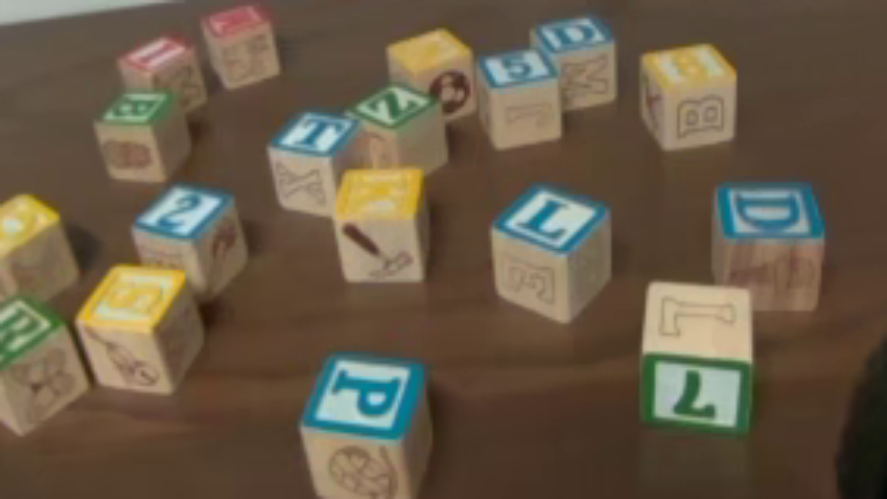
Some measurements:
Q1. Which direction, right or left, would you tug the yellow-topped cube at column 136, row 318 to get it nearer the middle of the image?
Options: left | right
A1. right

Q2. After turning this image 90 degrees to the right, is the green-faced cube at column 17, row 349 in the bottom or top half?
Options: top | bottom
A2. top

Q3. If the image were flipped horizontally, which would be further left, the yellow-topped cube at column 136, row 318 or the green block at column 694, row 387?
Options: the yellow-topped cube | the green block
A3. the green block

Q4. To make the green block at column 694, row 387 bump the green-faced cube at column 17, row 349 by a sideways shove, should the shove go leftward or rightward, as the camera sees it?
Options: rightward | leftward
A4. leftward

